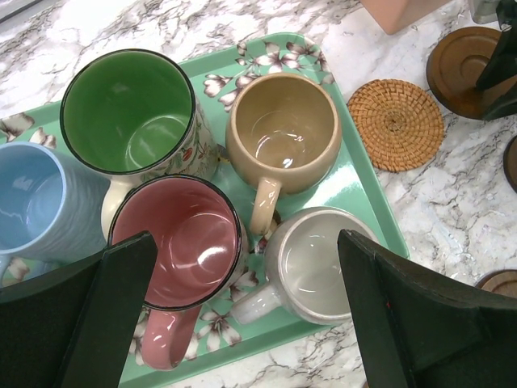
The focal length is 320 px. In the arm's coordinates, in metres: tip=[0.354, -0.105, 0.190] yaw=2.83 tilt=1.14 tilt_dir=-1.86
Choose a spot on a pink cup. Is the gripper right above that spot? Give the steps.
Pink cup: at (195, 225)
Going straight down, the gripper lands at: (259, 261)
Error right in the image ≈ -0.062 m
Error up in the image ≈ 0.034 m
Image right, in the arm's axes = (cos(yaw), sin(yaw)) = (cos(2.83), sin(2.83)) = (-0.952, 0.307)
Image up, in the arm's axes = (-sin(yaw), cos(yaw)) = (-0.307, -0.952)
Move = error right * image right + error up * image up = -0.062 * (-0.952, 0.307) + 0.034 * (-0.307, -0.952) = (0.049, -0.051) m
New position = tip + move = (0.354, -0.105) + (0.049, -0.051) = (0.403, -0.156) m
Length of the move = sqrt(0.049^2 + (-0.051)^2) = 0.071 m
Lined up (within 0.02 m)? 0.071 >= 0.02, so no
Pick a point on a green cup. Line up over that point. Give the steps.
Green cup: at (133, 123)
Going straight down, the gripper lands at: (259, 261)
Error right in the image ≈ -0.122 m
Error up in the image ≈ 0.132 m
Image right, in the arm's axes = (cos(yaw), sin(yaw)) = (cos(2.83), sin(2.83)) = (-0.952, 0.307)
Image up, in the arm's axes = (-sin(yaw), cos(yaw)) = (-0.307, -0.952)
Move = error right * image right + error up * image up = -0.122 * (-0.952, 0.307) + 0.132 * (-0.307, -0.952) = (0.076, -0.163) m
New position = tip + move = (0.354, -0.105) + (0.076, -0.163) = (0.430, -0.268) m
Length of the move = sqrt(0.076^2 + (-0.163)^2) = 0.180 m
Lined up before the move (within 0.02 m)? 0.180 >= 0.02, so no
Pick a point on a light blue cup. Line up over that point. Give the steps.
Light blue cup: at (51, 194)
Going straight down, the gripper lands at: (259, 261)
Error right in the image ≈ -0.212 m
Error up in the image ≈ 0.066 m
Image right, in the arm's axes = (cos(yaw), sin(yaw)) = (cos(2.83), sin(2.83)) = (-0.952, 0.307)
Image up, in the arm's axes = (-sin(yaw), cos(yaw)) = (-0.307, -0.952)
Move = error right * image right + error up * image up = -0.212 * (-0.952, 0.307) + 0.066 * (-0.307, -0.952) = (0.182, -0.128) m
New position = tip + move = (0.354, -0.105) + (0.182, -0.128) = (0.536, -0.233) m
Length of the move = sqrt(0.182^2 + (-0.128)^2) = 0.223 m
Lined up before the move (within 0.02 m)? 0.223 >= 0.02, so no
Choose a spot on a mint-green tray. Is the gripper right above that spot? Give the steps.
Mint-green tray: at (220, 74)
Going straight down, the gripper lands at: (259, 261)
Error right in the image ≈ -0.044 m
Error up in the image ≈ 0.208 m
Image right, in the arm's axes = (cos(yaw), sin(yaw)) = (cos(2.83), sin(2.83)) = (-0.952, 0.307)
Image up, in the arm's axes = (-sin(yaw), cos(yaw)) = (-0.307, -0.952)
Move = error right * image right + error up * image up = -0.044 * (-0.952, 0.307) + 0.208 * (-0.307, -0.952) = (-0.022, -0.212) m
New position = tip + move = (0.354, -0.105) + (-0.022, -0.212) = (0.332, -0.317) m
Length of the move = sqrt((-0.022)^2 + (-0.212)^2) = 0.213 m
Lined up (within 0.02 m)? 0.213 >= 0.02, so no
